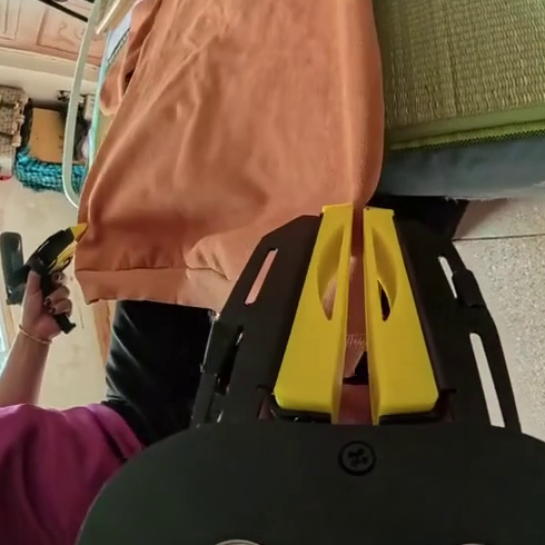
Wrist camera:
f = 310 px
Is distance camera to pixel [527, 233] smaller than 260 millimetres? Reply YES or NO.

NO.

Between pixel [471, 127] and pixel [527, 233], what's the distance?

593 millimetres.

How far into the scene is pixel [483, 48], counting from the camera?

164 millimetres.

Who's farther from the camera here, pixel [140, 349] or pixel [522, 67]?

Pixel [140, 349].

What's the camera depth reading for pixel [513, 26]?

140 millimetres.

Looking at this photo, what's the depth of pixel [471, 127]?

187 millimetres.

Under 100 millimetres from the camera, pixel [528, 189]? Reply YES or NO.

NO.

